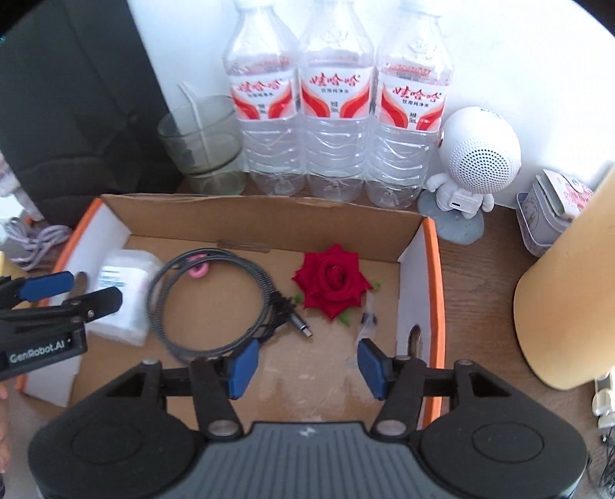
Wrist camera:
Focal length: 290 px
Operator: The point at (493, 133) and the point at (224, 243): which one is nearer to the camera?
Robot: The point at (493, 133)
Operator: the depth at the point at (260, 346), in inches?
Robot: ~9.0 inches
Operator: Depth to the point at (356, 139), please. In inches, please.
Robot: ~9.0 inches
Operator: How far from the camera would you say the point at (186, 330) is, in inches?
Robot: ~9.5 inches
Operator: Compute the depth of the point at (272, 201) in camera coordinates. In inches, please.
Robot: ~8.7 inches
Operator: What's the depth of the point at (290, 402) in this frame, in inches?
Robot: ~8.3 inches
